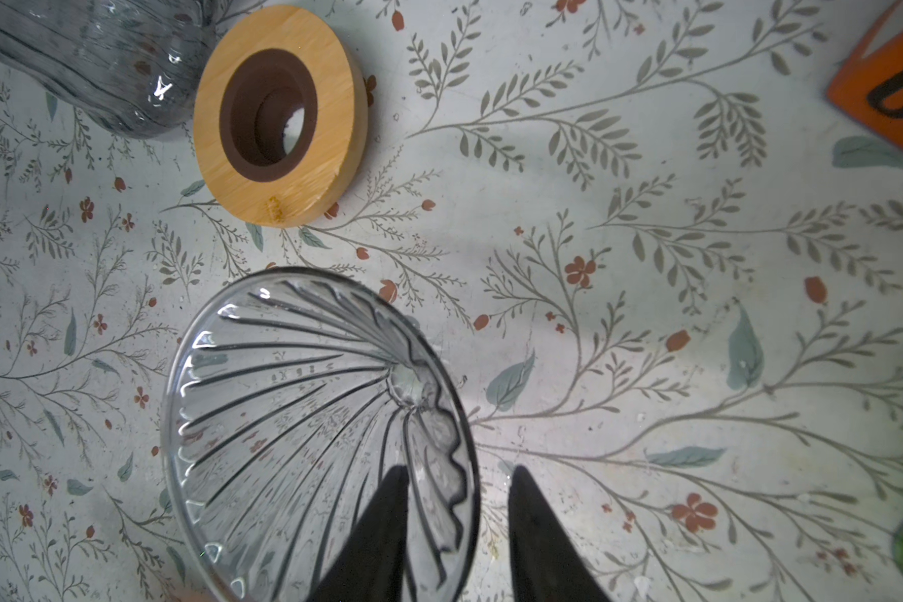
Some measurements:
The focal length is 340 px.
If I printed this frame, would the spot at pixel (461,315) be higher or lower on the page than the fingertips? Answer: The spot at pixel (461,315) is higher in the frame.
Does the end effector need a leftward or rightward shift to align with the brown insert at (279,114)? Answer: Easy: left.
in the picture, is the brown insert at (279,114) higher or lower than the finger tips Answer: In the picture, the brown insert at (279,114) appears higher than the finger tips.
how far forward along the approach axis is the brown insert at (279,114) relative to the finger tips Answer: Roughly 5.9 in ahead of the tips.
